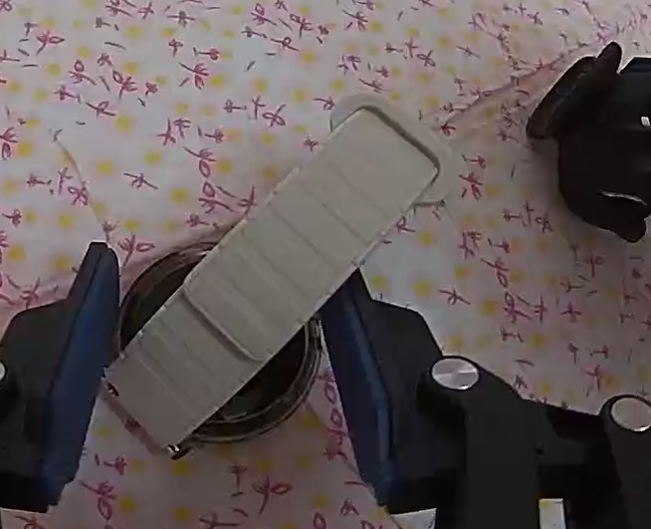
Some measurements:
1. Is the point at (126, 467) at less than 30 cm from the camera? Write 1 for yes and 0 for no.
1
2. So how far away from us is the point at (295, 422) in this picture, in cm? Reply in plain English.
The point at (295, 422) has a depth from the camera of 13.3 cm.
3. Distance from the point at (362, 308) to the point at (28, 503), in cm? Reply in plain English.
As the crow flies, the point at (28, 503) to the point at (362, 308) is 6.1 cm.
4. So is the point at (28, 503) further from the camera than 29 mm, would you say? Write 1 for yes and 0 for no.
1
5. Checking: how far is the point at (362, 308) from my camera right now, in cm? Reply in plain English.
The camera is separated from the point at (362, 308) by 10.5 cm.
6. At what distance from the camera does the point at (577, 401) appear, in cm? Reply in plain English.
Relative to the camera, the point at (577, 401) sits at a depth of 15.4 cm.
